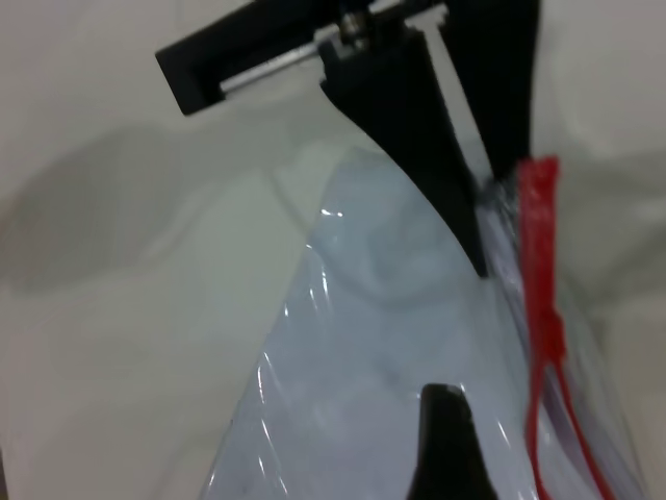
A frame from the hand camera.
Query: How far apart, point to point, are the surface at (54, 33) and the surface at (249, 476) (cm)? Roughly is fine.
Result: 40 cm.
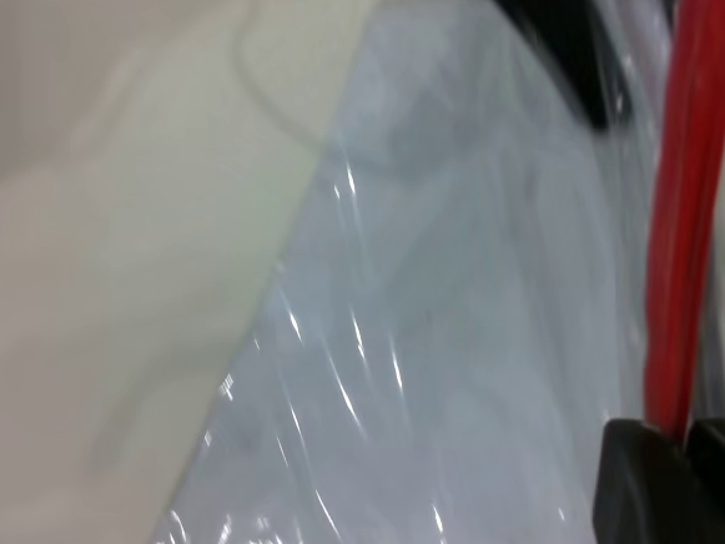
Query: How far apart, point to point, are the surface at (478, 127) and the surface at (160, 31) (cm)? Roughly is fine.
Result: 16 cm.
